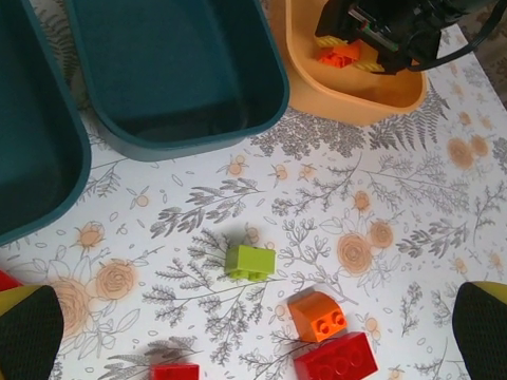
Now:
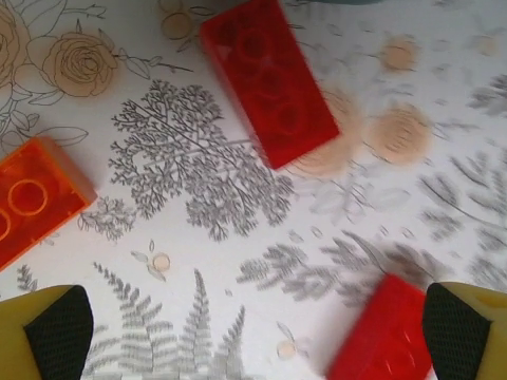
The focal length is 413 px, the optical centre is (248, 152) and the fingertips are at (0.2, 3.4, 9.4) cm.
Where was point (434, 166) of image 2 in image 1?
[147, 283]
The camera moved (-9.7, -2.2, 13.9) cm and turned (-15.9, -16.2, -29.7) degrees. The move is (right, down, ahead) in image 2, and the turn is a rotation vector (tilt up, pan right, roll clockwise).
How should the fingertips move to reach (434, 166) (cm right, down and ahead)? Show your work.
Match in image 1: (147, 283)
Lens distortion: small
Without the rotation = (147, 283) rotated by (15.9, 16.2, 29.7) degrees = (243, 133)
Parallax in x = 243 - 434 = -191 px
Pixels from centre = 243 - 248 = -5 px
Depth = (focal length * move right - pixels from centre * move ahead) / parallax = (413 * (-9.7) - (-5) * 13.9) / (-191) = (-4006.1 - (-69.5)) / (-191) = -3936.6 / (-191) = 20.6 cm
Right of the camera = (x - centre x) * depth / focal length = (434 - 248) * 20.6 / 413 = 9.3 cm
Down from the camera = (y - centre y) * depth / focal length = (166 - 152) * 20.6 / 413 = 0.7 cm
Offset = (right, down, depth) - fingertips = (9.3, 0.7, 20.6) - (0.2, 3.4, 9.4) = (9.1, -2.7, 11.2) cm
Between the fingers? no
